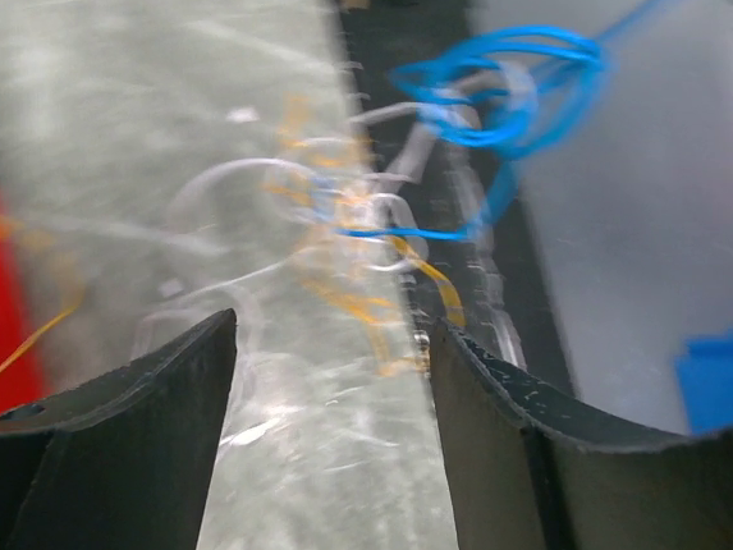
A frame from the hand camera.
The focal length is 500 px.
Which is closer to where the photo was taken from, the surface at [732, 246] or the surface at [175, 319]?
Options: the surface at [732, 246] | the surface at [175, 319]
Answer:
the surface at [175, 319]
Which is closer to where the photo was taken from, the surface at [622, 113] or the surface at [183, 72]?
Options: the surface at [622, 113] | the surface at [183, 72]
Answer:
the surface at [183, 72]
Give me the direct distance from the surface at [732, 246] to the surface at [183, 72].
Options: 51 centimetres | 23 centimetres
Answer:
51 centimetres
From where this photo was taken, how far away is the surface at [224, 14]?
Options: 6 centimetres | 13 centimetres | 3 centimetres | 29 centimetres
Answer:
29 centimetres
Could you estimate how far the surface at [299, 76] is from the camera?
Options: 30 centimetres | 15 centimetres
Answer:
30 centimetres
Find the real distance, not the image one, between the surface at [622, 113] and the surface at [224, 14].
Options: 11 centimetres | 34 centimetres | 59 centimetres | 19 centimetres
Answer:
34 centimetres
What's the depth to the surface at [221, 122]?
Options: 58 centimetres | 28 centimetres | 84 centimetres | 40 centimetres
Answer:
28 centimetres
